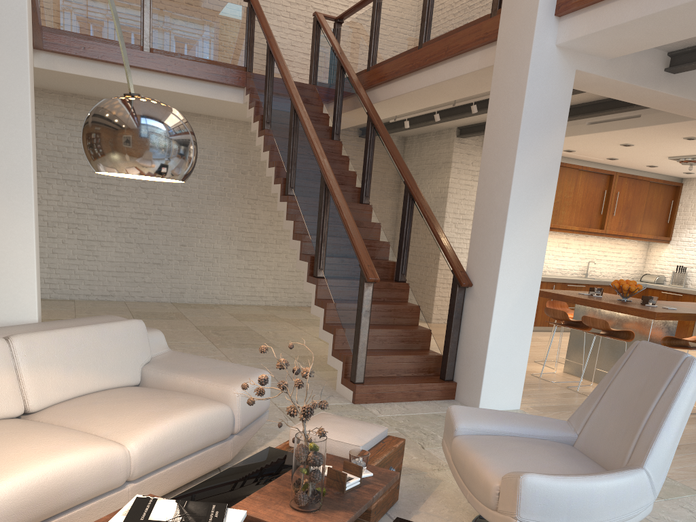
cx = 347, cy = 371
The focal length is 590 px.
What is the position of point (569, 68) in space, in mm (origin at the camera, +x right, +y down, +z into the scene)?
(1690, -2310, 4526)

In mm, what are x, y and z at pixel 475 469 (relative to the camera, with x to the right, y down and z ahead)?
(586, 450, 2724)

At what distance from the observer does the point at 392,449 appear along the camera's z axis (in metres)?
2.95

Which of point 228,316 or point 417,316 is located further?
point 228,316

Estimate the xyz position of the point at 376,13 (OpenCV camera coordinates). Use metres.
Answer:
(0.33, -4.21, 6.98)

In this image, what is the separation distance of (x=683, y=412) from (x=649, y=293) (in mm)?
9119

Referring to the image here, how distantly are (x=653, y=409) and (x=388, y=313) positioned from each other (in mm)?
3248

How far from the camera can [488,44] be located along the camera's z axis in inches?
202

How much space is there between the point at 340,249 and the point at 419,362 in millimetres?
1227

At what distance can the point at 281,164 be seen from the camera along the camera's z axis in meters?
6.63

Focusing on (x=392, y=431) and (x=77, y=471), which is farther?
(x=392, y=431)

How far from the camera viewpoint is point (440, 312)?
539 centimetres

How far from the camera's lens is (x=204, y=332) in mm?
7284

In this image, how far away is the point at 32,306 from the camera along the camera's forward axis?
11.2ft

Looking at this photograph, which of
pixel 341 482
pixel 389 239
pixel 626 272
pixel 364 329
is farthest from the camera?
pixel 626 272

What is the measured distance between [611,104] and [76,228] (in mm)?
7208

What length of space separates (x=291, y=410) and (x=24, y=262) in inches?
85.6

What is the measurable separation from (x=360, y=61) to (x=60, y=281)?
5.22 meters

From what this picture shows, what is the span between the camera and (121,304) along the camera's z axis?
8781mm

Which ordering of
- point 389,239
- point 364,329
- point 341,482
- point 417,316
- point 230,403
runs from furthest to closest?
point 389,239, point 417,316, point 364,329, point 230,403, point 341,482

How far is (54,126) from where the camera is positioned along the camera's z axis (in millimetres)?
8185

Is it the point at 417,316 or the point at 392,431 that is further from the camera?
the point at 417,316

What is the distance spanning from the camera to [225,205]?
9.40 meters
